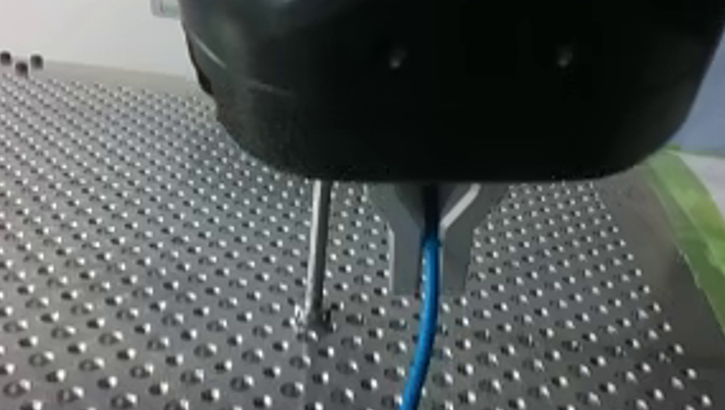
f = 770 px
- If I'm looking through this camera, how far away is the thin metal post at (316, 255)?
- 341 millimetres
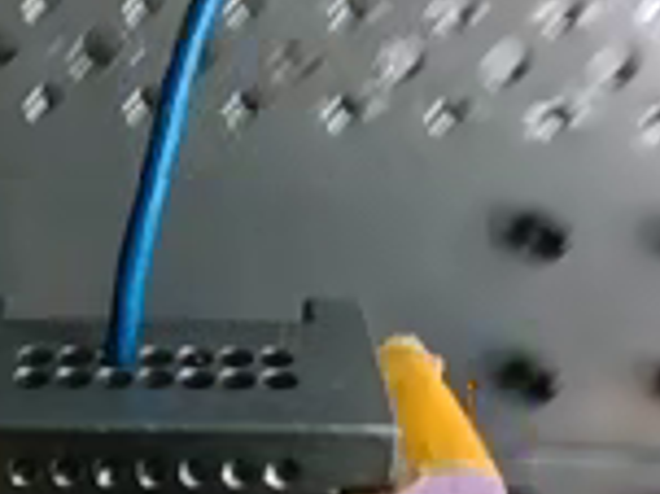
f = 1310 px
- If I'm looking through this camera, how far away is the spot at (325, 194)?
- 263 millimetres
